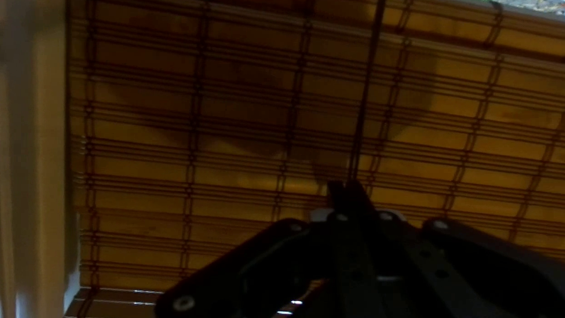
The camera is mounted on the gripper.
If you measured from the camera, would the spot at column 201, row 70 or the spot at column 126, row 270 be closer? The spot at column 201, row 70
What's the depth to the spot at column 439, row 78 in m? 0.171 m
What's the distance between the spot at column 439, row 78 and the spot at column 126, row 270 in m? 0.202 m
